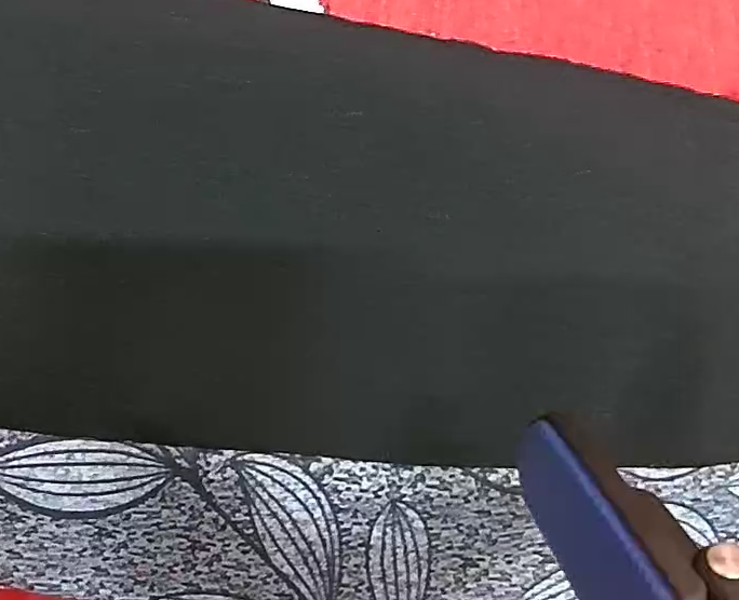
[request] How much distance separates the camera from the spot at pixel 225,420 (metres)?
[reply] 0.133 metres
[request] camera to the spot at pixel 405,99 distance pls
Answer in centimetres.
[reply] 14.2 centimetres
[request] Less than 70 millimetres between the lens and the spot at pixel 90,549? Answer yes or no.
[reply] no
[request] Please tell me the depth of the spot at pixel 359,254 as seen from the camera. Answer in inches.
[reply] 5.4 inches
